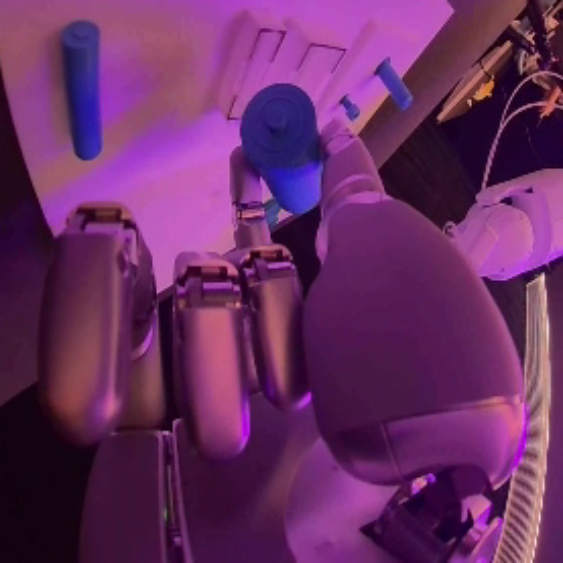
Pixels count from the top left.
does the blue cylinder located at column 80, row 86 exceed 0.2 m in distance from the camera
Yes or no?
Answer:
No
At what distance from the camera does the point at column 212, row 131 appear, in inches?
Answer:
6.8 in
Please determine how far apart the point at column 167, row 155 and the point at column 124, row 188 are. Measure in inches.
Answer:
1.3 in
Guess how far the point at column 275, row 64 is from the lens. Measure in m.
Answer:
0.134 m
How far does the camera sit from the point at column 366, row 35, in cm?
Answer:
17.3 cm
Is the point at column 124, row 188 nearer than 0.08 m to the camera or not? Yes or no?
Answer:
No
